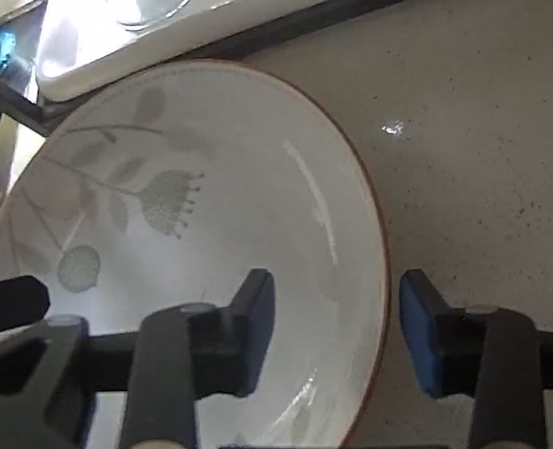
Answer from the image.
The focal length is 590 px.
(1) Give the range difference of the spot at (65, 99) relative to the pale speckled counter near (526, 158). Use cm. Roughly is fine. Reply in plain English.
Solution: Around 10 centimeters deeper.
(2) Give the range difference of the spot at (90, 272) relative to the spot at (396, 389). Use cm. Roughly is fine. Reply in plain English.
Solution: Around 7 centimeters deeper.
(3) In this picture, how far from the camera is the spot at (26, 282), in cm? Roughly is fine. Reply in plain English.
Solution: Maybe 22 centimeters.
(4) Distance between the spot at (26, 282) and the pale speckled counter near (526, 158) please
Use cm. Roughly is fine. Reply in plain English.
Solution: approx 19 centimeters
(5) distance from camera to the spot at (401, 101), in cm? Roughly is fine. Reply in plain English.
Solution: It's roughly 22 centimeters from the lens.
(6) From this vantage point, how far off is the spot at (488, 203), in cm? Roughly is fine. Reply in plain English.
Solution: 20 centimeters, roughly.
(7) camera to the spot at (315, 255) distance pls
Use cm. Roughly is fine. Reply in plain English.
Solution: Looks like 21 centimeters.
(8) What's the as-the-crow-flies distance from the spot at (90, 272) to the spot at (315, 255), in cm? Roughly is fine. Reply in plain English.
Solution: I'd say 11 centimeters.
